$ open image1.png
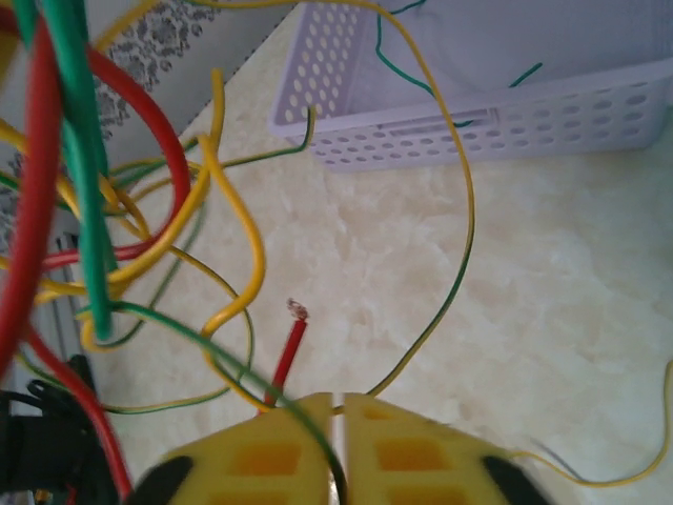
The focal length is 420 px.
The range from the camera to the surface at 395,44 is 38.5 cm.
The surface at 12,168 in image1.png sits 50.4 cm from the camera.
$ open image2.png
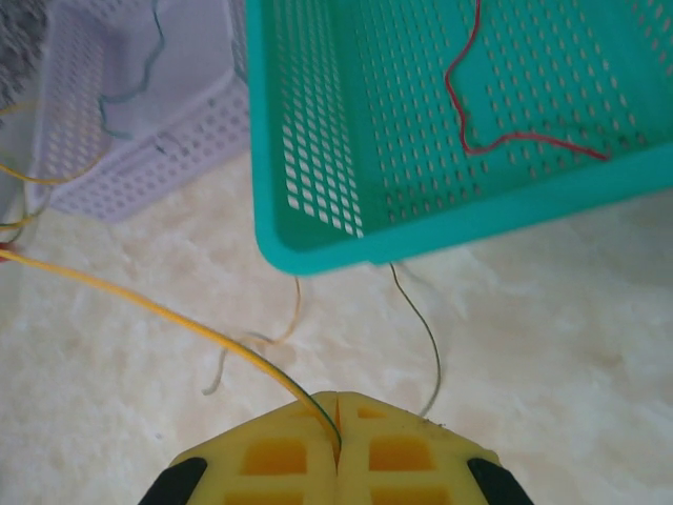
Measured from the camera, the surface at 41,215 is 53.8 cm away.
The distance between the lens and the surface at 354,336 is 29.5 cm.
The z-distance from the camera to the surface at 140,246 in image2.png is 42.9 cm.
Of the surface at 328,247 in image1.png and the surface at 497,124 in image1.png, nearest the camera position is the surface at 497,124 in image1.png.
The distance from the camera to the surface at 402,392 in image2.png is 26.9 cm.
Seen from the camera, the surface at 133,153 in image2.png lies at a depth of 35.3 cm.
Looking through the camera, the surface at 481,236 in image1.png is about 28.5 cm away.
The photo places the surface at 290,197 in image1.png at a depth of 38.8 cm.
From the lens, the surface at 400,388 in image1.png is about 27.5 cm away.
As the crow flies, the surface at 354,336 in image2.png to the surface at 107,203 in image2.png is 29.5 cm.
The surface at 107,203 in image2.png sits 41.7 cm from the camera.
